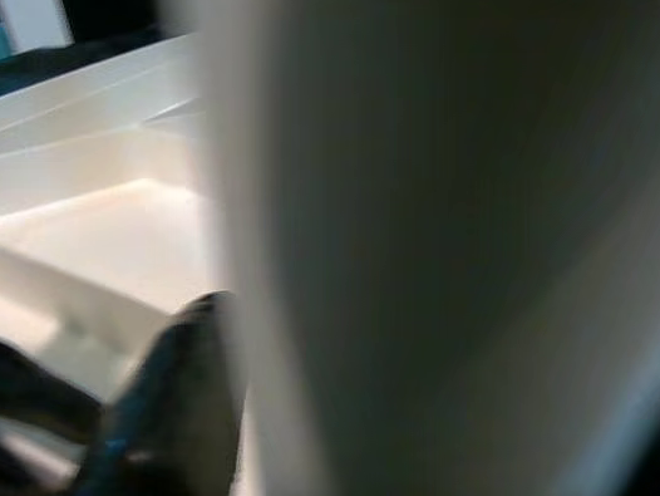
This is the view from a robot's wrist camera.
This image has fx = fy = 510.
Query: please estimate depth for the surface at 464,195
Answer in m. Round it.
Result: around 0.06 meters
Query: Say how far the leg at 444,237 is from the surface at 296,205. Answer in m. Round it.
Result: around 0.02 meters
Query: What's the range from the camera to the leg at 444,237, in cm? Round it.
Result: around 6 centimeters
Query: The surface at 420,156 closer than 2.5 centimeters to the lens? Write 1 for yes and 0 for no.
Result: 0
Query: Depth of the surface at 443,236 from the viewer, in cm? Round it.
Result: around 6 centimeters
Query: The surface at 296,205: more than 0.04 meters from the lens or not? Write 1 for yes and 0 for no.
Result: 1
